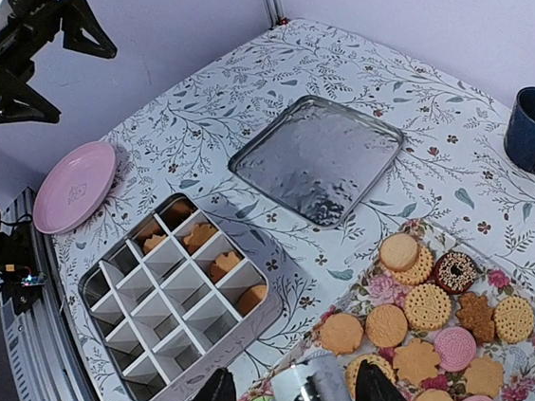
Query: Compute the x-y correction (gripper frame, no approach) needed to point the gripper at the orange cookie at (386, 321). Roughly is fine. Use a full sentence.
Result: To center the orange cookie at (386, 321) on the tool axis, the gripper moves 9 cm right and 13 cm down.
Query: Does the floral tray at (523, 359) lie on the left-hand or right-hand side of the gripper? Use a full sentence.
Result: From the hand's current position, the floral tray at (523, 359) is to the right.
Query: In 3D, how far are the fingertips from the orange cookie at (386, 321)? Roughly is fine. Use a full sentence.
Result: The orange cookie at (386, 321) lies roughly 22 cm from the fingertips.
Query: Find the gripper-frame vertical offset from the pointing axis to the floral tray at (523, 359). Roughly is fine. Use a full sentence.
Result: The vertical component of the floral tray at (523, 359)'s offset from the gripper axis, in the wrist image, is 14 cm down.
